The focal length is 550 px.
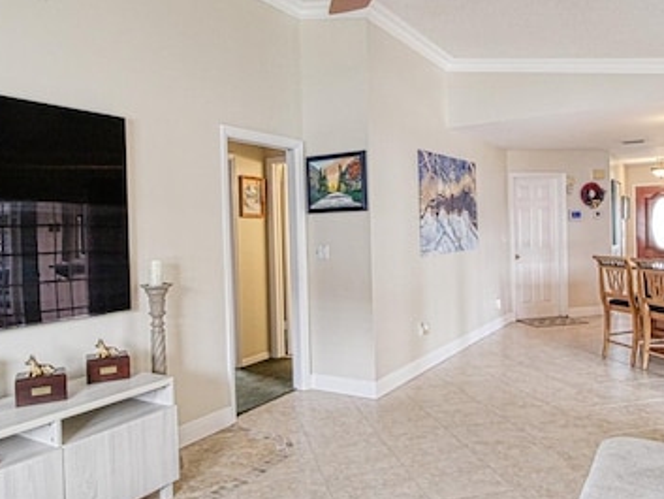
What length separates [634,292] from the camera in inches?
192

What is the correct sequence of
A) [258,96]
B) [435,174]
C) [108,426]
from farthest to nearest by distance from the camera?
[435,174], [258,96], [108,426]

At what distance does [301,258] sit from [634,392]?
283 centimetres

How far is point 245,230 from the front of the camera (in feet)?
18.0

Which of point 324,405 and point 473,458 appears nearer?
point 473,458

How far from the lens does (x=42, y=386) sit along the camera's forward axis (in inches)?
95.4

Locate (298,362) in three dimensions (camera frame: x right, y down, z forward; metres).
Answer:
(-0.27, 0.94, 4.63)

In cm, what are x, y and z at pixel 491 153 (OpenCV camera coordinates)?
(207, -123, 698)

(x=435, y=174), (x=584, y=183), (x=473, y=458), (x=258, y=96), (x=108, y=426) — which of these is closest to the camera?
(x=108, y=426)

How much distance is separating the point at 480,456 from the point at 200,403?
1.76 m

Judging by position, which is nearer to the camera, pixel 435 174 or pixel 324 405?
pixel 324 405

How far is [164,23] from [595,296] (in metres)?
6.96

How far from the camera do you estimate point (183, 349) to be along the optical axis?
3484 millimetres

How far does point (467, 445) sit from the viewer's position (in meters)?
3.32

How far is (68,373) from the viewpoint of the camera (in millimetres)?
2826

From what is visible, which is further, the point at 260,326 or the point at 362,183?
the point at 260,326

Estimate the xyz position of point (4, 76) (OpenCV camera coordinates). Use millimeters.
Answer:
(-1482, -788, 2603)

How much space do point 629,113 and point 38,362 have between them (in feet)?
17.4

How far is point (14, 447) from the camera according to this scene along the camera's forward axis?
2.35 metres

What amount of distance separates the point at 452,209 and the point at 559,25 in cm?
210

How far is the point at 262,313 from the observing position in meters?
5.77

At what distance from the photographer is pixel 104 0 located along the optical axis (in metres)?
3.03

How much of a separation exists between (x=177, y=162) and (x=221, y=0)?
3.92ft
